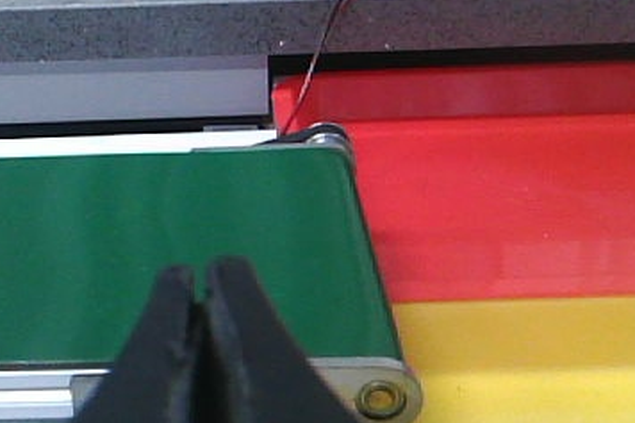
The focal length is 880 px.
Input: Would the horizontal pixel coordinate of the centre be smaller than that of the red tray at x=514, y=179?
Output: yes
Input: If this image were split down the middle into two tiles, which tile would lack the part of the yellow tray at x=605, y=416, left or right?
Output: left
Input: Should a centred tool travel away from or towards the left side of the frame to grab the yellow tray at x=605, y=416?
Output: away from
